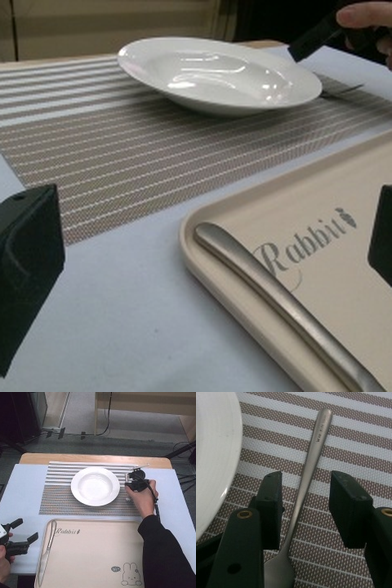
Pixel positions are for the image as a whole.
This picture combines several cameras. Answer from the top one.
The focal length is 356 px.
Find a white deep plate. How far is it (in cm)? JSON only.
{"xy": [218, 74], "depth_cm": 43.2}
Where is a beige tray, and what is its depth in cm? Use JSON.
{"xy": [218, 214], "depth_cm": 22.0}
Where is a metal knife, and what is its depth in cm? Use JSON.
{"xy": [278, 307], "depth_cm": 16.7}
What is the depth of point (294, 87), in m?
0.371
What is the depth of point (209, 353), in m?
0.154
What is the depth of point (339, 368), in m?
0.146
